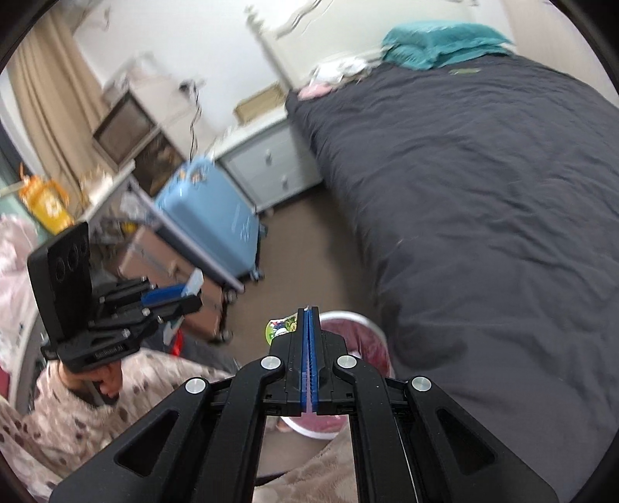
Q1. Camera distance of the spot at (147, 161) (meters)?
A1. 0.937 meters, roughly.

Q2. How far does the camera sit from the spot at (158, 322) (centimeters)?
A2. 16.3 centimeters from the camera.

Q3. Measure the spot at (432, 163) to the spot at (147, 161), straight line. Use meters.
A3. Looks like 1.212 meters.

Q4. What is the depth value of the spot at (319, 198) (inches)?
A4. I'd estimate 48.9 inches.

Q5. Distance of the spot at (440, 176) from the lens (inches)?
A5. 12.1 inches.

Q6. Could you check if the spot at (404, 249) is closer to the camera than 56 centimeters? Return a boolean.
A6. true

